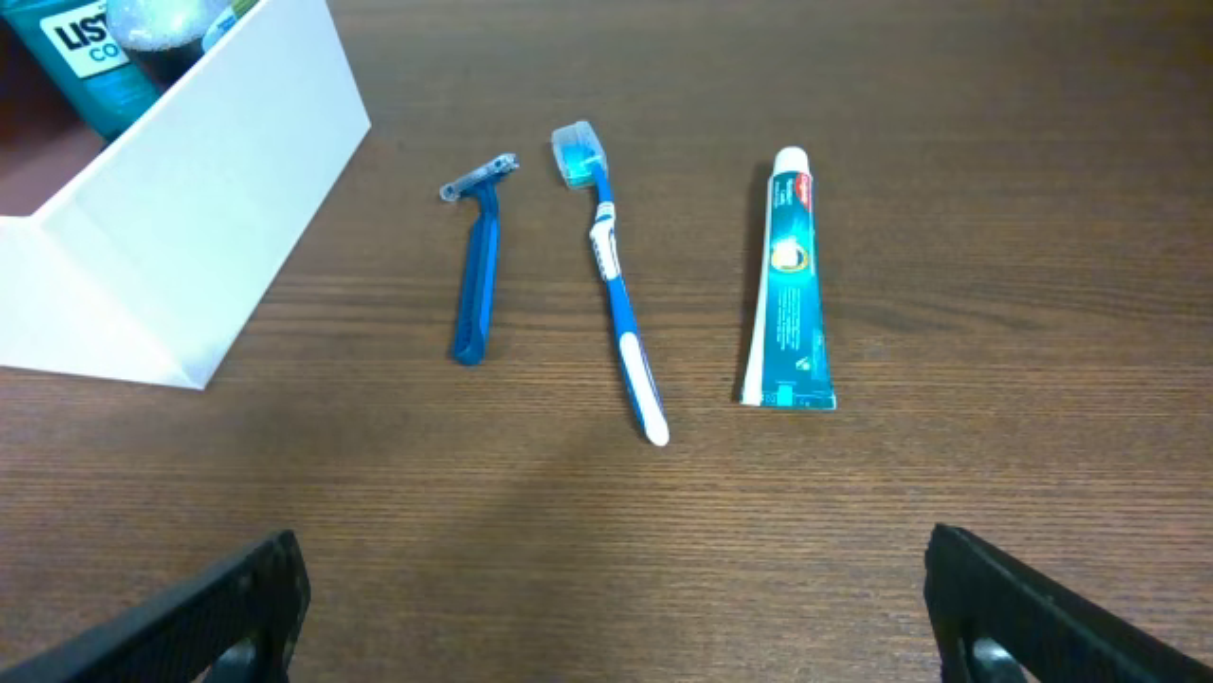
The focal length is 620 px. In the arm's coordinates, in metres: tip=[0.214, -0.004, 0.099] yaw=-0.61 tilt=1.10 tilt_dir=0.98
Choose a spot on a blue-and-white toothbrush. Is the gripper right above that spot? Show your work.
Blue-and-white toothbrush: pixel (579, 152)
Spot straight below the gripper: below the picture
Gap right in the picture ≈ -0.018 m
Gap up in the picture ≈ 0.250 m
Picture right, in the arm's axes = (cos(yaw), sin(yaw)) = (cos(-0.61), sin(-0.61)) = (0.820, -0.573)
Picture up, in the arm's axes = (-sin(yaw), cos(yaw)) = (0.573, 0.820)
Move = gap right · picture right + gap up · picture up = -0.018 · (0.820, -0.573) + 0.250 · (0.573, 0.820) = (0.128, 0.215) m
New position = tip + move = (0.214, -0.004) + (0.128, 0.215) = (0.342, 0.211) m
Length of the move = √(0.128² + 0.215²) = 0.250 m
Lined up (within 0.02 m)? 0.250 ≥ 0.02, so no
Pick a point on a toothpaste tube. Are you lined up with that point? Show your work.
Toothpaste tube: pixel (785, 382)
Spot straight below the gripper: below the picture
Gap right in the picture ≈ 0.069 m
Gap up in the picture ≈ 0.109 m
Picture right, in the arm's axes = (cos(yaw), sin(yaw)) = (cos(-0.61), sin(-0.61)) = (0.820, -0.573)
Picture up, in the arm's axes = (-sin(yaw), cos(yaw)) = (0.573, 0.820)
Move = gap right · picture right + gap up · picture up = 0.069 · (0.820, -0.573) + 0.109 · (0.573, 0.820) = (0.119, 0.050) m
New position = tip + move = (0.214, -0.004) + (0.119, 0.050) = (0.333, 0.046) m
Length of the move = √(0.119² + 0.050²) = 0.129 m
Lined up (within 0.02 m)? 0.129 ≥ 0.02, so no
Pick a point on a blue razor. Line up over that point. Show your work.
Blue razor: pixel (478, 183)
Spot straight below the gripper: below the picture
Gap right in the picture ≈ -0.072 m
Gap up in the picture ≈ 0.238 m
Picture right, in the arm's axes = (cos(yaw), sin(yaw)) = (cos(-0.61), sin(-0.61)) = (0.820, -0.573)
Picture up, in the arm's axes = (-sin(yaw), cos(yaw)) = (0.573, 0.820)
Move = gap right · picture right + gap up · picture up = -0.072 · (0.820, -0.573) + 0.238 · (0.573, 0.820) = (0.077, 0.236) m
New position = tip + move = (0.214, -0.004) + (0.077, 0.236) = (0.291, 0.232) m
Length of the move = √(0.077² + 0.236²) = 0.248 m
Lined up before the move (within 0.02 m)? 0.248 ≥ 0.02, so no
